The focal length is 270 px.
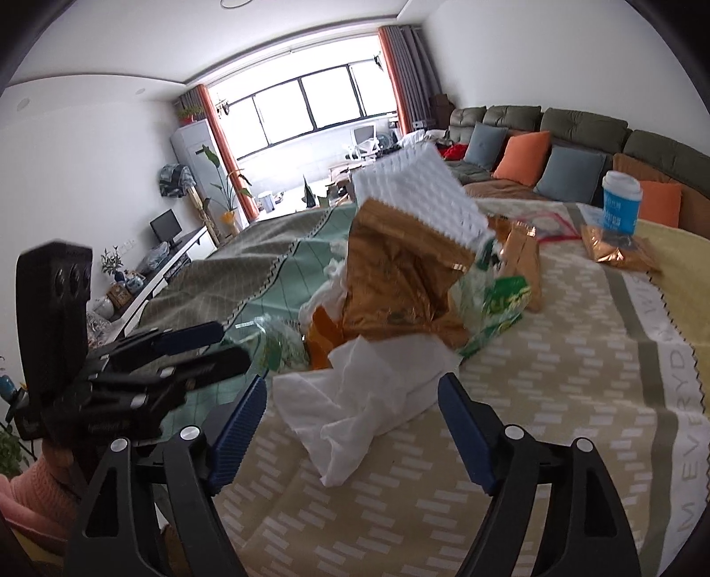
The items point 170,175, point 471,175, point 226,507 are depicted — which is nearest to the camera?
point 226,507

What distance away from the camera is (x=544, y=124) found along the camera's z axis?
113.0cm

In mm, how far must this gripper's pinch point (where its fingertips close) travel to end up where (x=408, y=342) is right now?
41

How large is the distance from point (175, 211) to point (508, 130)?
341.1cm

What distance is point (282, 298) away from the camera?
0.280 metres

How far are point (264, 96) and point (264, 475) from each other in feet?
17.898

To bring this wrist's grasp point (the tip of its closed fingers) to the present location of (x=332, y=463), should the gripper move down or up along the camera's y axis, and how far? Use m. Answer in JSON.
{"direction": "down", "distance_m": 0.040}

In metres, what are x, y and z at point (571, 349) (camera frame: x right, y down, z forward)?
(0.144, 0.028, 0.133)

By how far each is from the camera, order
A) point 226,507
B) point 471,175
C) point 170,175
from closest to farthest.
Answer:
point 226,507
point 471,175
point 170,175

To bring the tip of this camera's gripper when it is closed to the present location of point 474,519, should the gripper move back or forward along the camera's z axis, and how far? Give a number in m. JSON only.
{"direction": "back", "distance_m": 0.043}

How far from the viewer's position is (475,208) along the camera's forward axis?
15.5 centimetres

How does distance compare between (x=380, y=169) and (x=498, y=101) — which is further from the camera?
(x=498, y=101)

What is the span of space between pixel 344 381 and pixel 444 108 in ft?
11.921

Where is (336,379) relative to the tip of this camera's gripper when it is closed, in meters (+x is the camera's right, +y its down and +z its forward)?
(-0.009, 0.003, 0.013)

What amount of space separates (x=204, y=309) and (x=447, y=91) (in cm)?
379.4

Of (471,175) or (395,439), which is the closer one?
(395,439)

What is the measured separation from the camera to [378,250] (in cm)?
14.9

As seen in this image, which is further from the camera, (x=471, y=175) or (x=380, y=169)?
(x=471, y=175)

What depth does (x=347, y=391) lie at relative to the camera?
13.5 cm

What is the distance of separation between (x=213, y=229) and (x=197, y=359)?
134.44 inches

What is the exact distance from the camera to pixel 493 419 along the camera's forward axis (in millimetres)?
75

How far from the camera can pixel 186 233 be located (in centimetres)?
272.1

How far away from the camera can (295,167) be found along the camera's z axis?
4405 millimetres

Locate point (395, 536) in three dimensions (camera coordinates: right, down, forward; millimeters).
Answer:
(20, 106, 91)

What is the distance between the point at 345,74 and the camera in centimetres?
355.0

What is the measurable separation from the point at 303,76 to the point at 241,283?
5187 millimetres

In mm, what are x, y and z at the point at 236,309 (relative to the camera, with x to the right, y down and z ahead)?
(-124, 4, 279)
